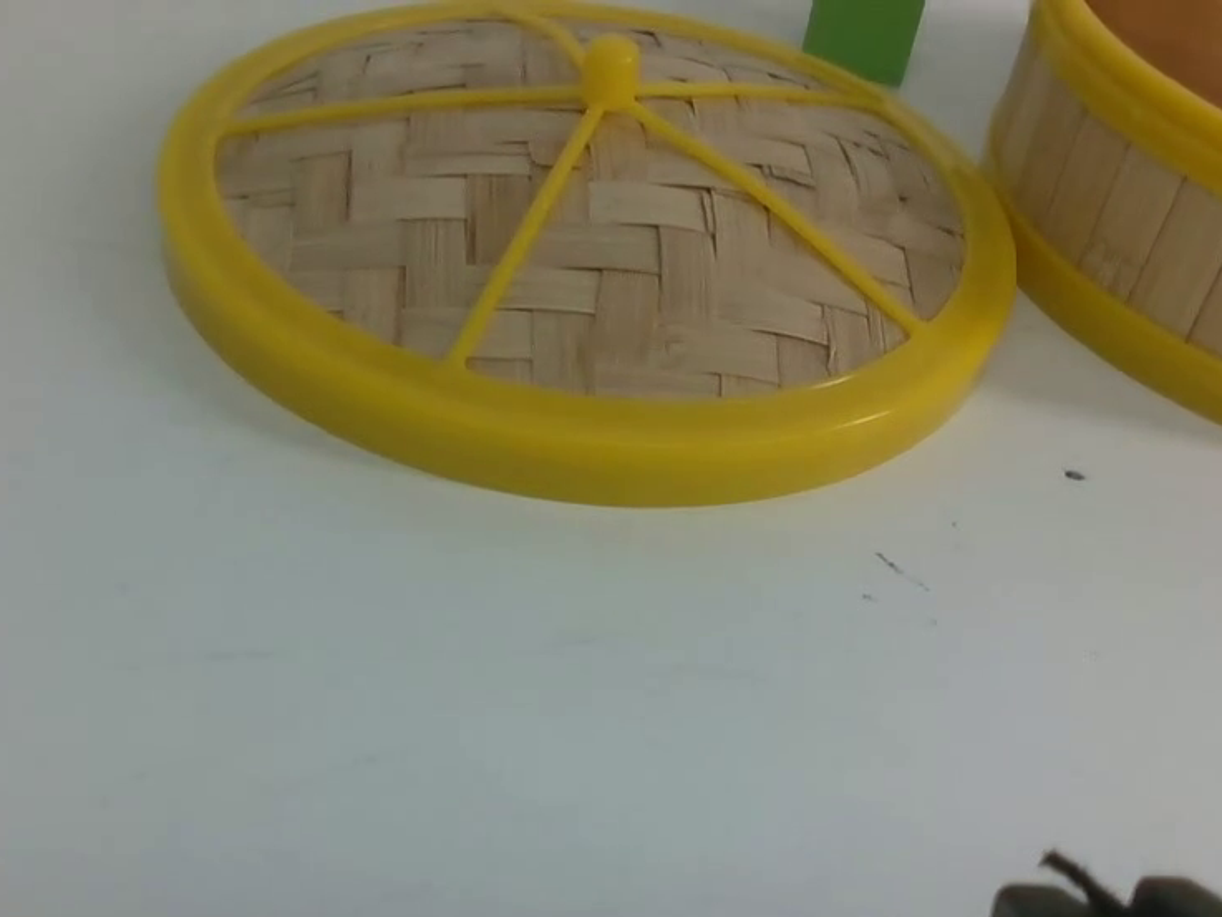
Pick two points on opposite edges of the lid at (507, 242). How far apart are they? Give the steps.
Actual span ≈ 20.8 cm
Edge pixels: (162, 193), (1005, 313)
Apparent span = √((1005 − 162)² + (313 − 193)²) = 851 px
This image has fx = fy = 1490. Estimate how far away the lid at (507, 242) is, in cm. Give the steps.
Depth = focal length × actual span ÷ apparent span = 1490 × 20.8 ÷ 851 = 36.4 cm
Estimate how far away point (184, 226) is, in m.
0.352
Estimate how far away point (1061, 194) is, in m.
0.392
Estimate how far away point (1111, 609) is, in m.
0.322
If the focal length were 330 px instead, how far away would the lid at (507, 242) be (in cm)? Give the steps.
Depth = focal length × actual span ÷ apparent span = 330 × 20.8 ÷ 851 = 8.1 cm
